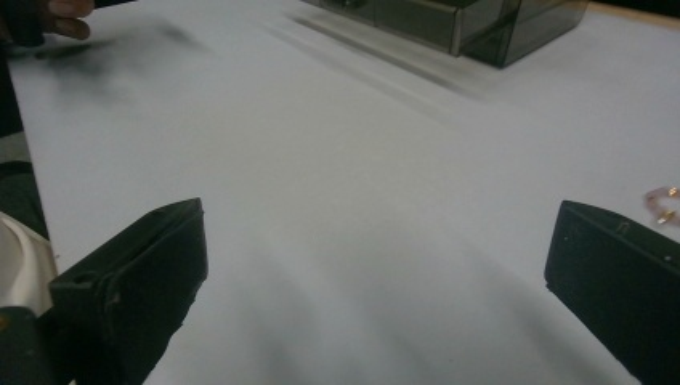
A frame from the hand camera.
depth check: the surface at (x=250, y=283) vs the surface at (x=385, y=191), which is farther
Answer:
The surface at (x=385, y=191) is the farther one.
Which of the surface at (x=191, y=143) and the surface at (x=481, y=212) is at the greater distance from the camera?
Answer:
The surface at (x=191, y=143) is more distant.
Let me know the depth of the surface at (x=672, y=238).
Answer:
Somewhere near 16.1 cm.
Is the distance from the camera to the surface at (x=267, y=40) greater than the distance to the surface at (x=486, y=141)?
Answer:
Yes.
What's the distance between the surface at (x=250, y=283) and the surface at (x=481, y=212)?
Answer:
About 12.0 cm.
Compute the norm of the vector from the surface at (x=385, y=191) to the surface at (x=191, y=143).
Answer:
Roughly 13.7 cm.
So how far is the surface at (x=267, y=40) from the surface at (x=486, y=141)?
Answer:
About 24.5 cm apart.
